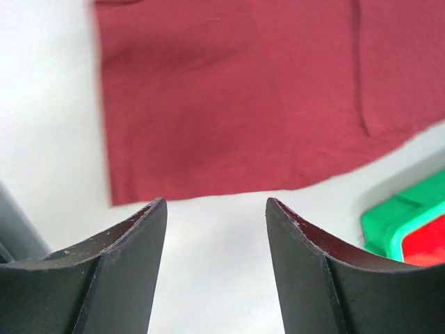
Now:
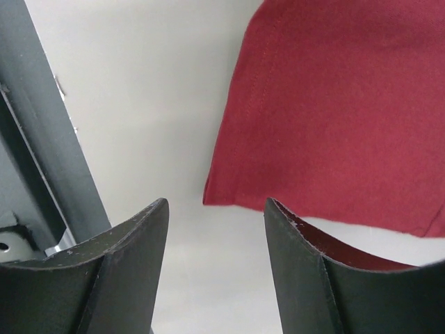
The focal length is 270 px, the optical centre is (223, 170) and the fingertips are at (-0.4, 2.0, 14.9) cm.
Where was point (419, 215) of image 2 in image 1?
[282, 172]
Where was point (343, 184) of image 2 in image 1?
[215, 165]
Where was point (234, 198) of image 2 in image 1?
[137, 196]
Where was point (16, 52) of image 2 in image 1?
out of view
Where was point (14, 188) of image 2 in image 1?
out of view
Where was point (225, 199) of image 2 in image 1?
[129, 198]
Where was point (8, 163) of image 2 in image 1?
out of view
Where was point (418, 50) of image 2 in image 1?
[224, 61]
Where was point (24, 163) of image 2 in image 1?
out of view
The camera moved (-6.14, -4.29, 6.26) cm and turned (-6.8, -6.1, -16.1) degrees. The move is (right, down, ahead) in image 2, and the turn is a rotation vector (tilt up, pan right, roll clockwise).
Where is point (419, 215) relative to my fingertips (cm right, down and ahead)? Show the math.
Match in image 1: (282, 172)
Lens distortion: small
With the camera's turn undone = (282, 172) rotated by (6.8, 6.1, 16.1) degrees = (314, 161)
Disparity in x = 314 - 419 = -105 px
Pixels from centre = 314 - 223 = 91 px
Depth = (focal length · move right - pixels from centre · move ahead) / disparity = (270 · (-6.14) - 91 · 6.26) / (-105) = (-1657.8 - 569.66) / (-105) = -2227.46 / (-105) = 21.2 cm
Right of the camera ≈ 15.8 cm
Down from the camera ≈ 3.6 cm
From the fingertips = (right, down, depth) - fingertips = (15.8, 3.6, 21.2) - (-0.4, 2.0, 14.9) = (16.2, 1.6, 6.3) cm
Between the fingers? no
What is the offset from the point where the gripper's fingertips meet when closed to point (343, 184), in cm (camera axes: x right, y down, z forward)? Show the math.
Match in image 1: (215, 165)
Lens distortion: small
With the camera's turn undone = (215, 165) rotated by (6.8, 6.1, 16.1) degrees = (250, 135)
Disparity in x = 250 - 343 = -93 px
Pixels from centre = 250 - 223 = 27 px
Depth = (focal length · move right - pixels from centre · move ahead) / disparity = (270 · (-6.14) - 27 · 6.26) / (-93) = (-1657.8 - 169.02) / (-93) = -1826.82 / (-93) = 19.6 cm
Right of the camera = (x - centre x) · depth / focal length = (343 - 223) · 19.6 / 270 = 8.7 cm
Down from the camera = (y - centre y) · depth / focal length = (184 - 170) · 19.6 / 270 = 1.0 cm
From the fingertips = (right, down, depth) - fingertips = (8.7, 1.0, 19.6) - (-0.4, 2.0, 14.9) = (9.1, -1.0, 4.7) cm
Between the fingers? no
